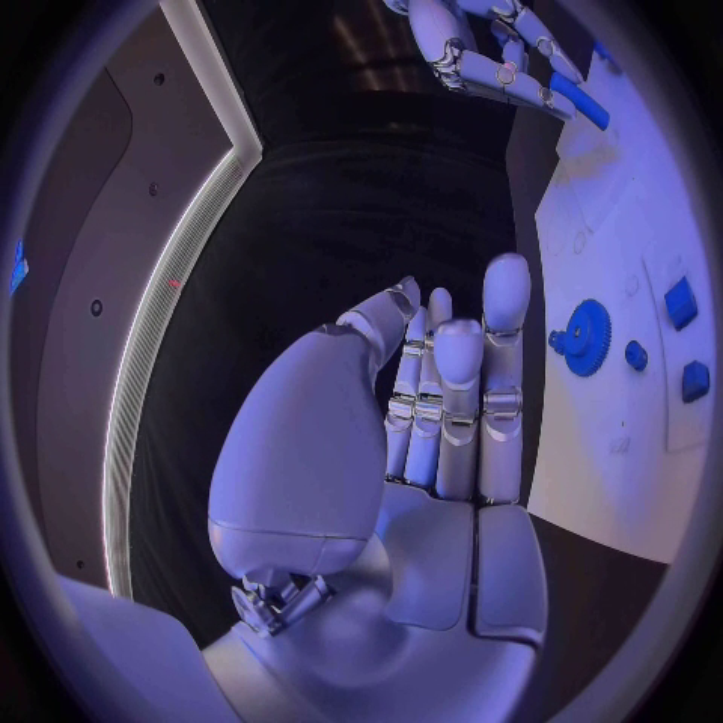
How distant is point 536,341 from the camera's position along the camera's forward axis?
0.230 meters

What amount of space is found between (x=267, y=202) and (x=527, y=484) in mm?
1519

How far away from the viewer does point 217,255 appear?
1.078 meters

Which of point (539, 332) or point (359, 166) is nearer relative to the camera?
point (539, 332)

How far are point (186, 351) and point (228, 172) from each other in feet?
4.506

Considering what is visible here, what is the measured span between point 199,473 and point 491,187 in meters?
1.683

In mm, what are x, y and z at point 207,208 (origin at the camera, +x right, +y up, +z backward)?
(-1285, 1016, -1202)

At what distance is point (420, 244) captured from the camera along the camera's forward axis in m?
0.685

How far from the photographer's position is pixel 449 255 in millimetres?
648

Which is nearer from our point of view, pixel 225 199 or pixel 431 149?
pixel 431 149

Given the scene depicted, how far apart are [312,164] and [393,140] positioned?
51.1 cm

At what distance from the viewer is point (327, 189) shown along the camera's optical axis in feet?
2.986

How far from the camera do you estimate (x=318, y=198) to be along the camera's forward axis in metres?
0.908

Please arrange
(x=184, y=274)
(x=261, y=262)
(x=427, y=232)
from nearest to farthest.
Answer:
(x=427, y=232) < (x=261, y=262) < (x=184, y=274)

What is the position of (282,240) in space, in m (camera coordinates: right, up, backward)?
(-0.401, 0.486, -0.895)

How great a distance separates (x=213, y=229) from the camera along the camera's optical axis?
124.7 cm

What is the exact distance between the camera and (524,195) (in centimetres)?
28.2
